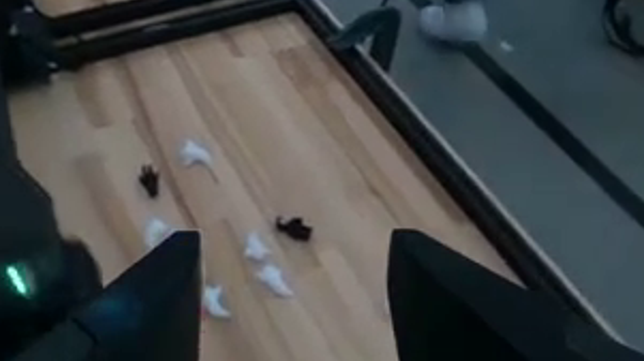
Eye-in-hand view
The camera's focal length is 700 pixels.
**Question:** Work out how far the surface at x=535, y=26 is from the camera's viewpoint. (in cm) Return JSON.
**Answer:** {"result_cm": 241.3}

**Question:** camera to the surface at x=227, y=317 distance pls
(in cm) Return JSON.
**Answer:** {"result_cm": 58.5}

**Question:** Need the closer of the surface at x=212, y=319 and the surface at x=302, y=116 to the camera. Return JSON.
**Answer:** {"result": "surface at x=212, y=319"}

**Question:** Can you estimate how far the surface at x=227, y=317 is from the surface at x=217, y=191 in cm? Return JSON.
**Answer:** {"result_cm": 13.6}

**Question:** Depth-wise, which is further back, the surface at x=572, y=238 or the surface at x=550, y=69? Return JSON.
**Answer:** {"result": "surface at x=550, y=69"}

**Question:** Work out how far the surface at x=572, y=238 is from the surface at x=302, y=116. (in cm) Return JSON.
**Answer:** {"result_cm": 127.1}

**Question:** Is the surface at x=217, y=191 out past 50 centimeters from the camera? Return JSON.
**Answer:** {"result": true}

